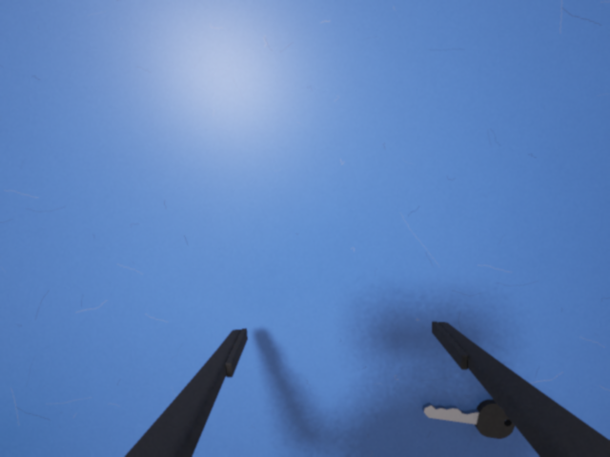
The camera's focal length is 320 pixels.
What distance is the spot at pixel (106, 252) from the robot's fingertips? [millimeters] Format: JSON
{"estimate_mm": 126}
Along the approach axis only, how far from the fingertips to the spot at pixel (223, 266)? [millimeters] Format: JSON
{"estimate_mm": 21}
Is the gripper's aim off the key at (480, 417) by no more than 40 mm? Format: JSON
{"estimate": false}
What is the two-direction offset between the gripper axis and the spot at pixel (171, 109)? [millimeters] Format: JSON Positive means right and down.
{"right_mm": -82, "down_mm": -104}
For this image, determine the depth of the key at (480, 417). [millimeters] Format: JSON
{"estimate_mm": 173}
